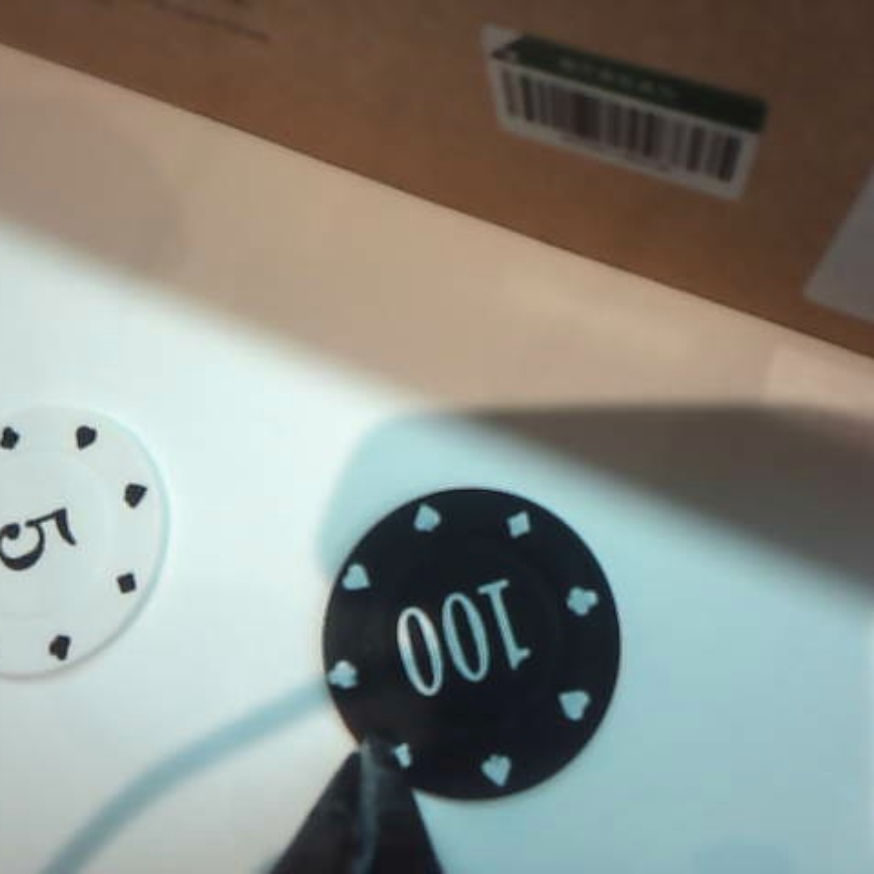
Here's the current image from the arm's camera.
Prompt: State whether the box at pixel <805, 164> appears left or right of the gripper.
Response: right

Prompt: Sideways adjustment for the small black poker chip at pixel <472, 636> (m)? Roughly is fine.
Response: 0.01 m right

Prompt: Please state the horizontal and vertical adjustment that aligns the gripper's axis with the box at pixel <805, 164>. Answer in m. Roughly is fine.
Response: 0.04 m right, then 0.06 m up

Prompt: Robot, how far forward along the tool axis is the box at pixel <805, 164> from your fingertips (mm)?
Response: 17 mm

